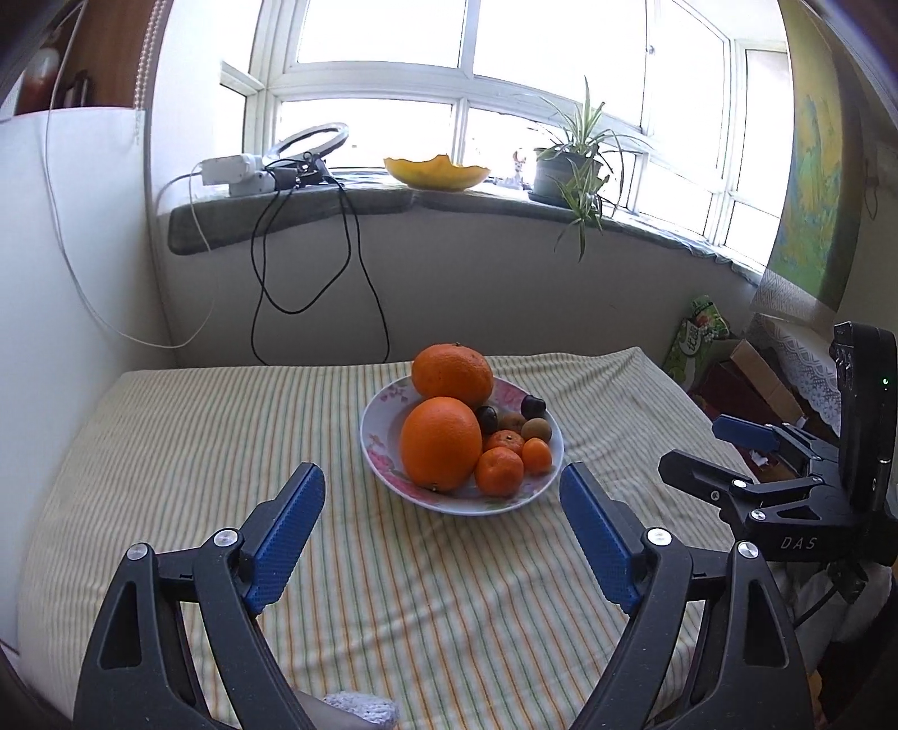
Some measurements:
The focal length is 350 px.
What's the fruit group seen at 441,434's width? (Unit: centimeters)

approx. 6.1 cm

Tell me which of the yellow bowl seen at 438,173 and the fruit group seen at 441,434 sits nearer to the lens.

the fruit group

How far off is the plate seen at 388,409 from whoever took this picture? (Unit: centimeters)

approx. 31.9 cm

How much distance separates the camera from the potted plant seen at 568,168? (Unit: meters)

approx. 0.483 m

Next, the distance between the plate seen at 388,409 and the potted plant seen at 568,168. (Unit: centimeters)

approx. 49.1 cm

